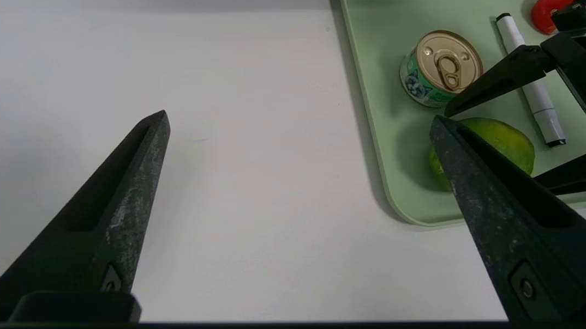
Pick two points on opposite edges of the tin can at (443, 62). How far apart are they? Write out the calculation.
True size ~ 7.4 cm
Edge pixels: (407, 93), (468, 42)
Size in pixels = sqrt((468 - 407)**2 + (93 - 42)**2) = 80 px
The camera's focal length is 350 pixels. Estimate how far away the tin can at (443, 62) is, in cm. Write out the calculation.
Distance = focal length * true size / size in pixels = 350 * 7.4 / 80 = 32.4 cm
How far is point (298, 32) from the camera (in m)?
0.34
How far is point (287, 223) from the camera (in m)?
0.28
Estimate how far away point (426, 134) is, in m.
0.33
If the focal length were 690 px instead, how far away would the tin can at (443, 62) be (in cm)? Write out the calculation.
Distance = focal length * true size / size in pixels = 690 * 7.4 / 80 = 63.8 cm
